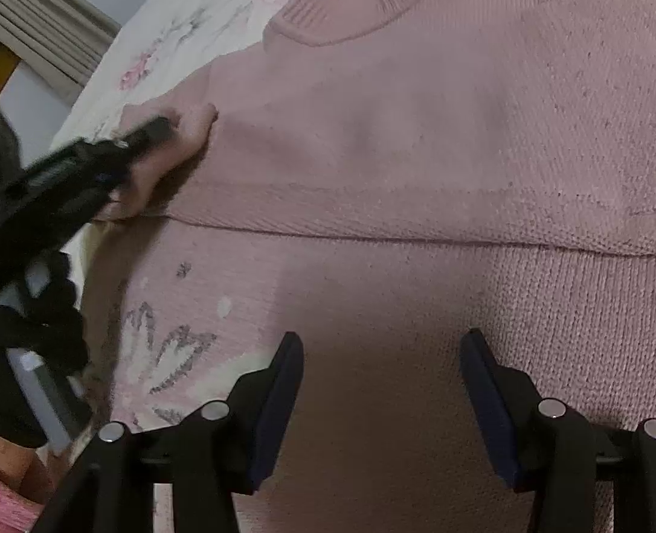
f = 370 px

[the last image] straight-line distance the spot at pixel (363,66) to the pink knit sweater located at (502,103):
10.1 cm.
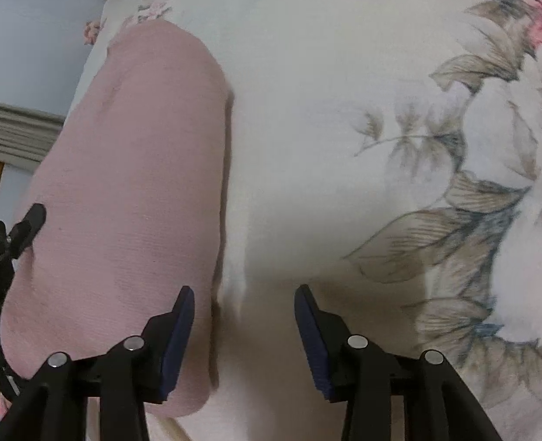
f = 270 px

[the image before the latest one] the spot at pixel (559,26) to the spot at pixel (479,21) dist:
4.8 cm.
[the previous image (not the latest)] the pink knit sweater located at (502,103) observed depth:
13.3 cm.
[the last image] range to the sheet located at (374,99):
11.9 cm.
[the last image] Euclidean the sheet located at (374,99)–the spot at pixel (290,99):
5.9 cm.
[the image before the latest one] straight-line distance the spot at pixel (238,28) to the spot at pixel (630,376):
45.7 cm.
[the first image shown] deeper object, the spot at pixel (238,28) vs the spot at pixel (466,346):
The spot at pixel (238,28).
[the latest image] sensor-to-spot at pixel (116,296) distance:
14.0 cm.
